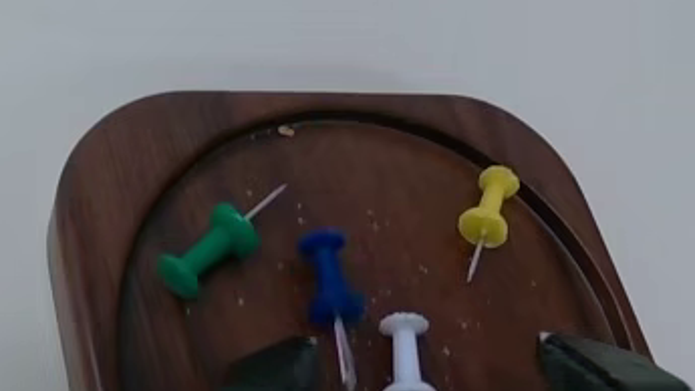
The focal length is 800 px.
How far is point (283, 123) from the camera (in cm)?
14.3
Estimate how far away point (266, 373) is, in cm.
8.1
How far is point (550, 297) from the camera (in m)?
0.154
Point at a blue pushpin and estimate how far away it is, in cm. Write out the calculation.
Pixel: (333, 305)
Opposite edges: (314, 231), (356, 380)
Size in the image = sqrt((356 - 314)^2 + (380 - 231)^2) = 155 px
Real size: about 2.6 cm
Distance from the camera = focal length * real size / size in the image = 800 * 2.6 / 155 = 13.4 cm
